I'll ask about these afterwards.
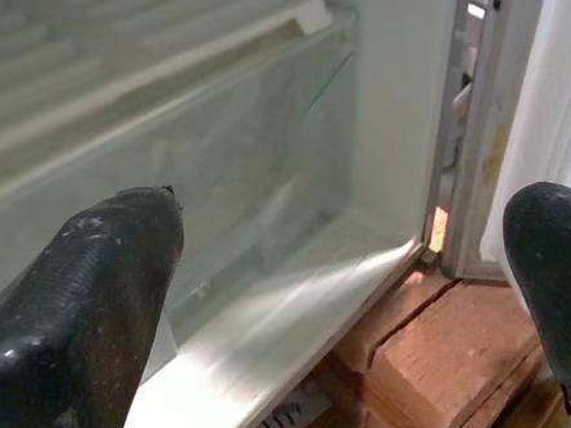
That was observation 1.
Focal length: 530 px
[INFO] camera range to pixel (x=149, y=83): 307 millimetres
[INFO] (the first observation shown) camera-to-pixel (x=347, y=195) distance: 547 millimetres
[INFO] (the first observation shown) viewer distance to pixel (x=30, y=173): 275 millimetres
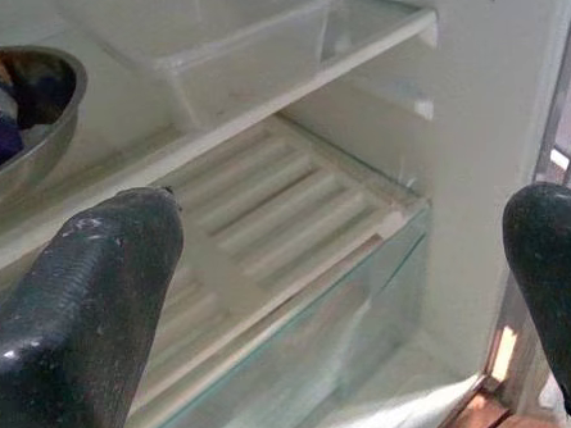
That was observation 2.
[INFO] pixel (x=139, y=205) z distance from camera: 89 millimetres
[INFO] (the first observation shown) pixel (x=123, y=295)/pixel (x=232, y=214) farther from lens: pixel (x=232, y=214)
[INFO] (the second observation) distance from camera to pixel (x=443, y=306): 552 millimetres
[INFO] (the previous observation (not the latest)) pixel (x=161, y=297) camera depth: 97 millimetres
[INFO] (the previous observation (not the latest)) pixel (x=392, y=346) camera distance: 510 millimetres
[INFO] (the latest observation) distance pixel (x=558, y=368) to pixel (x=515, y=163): 312 millimetres
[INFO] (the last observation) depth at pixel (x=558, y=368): 85 millimetres
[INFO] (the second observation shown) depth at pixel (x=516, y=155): 360 millimetres
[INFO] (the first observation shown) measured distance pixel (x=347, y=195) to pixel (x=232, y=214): 159 millimetres
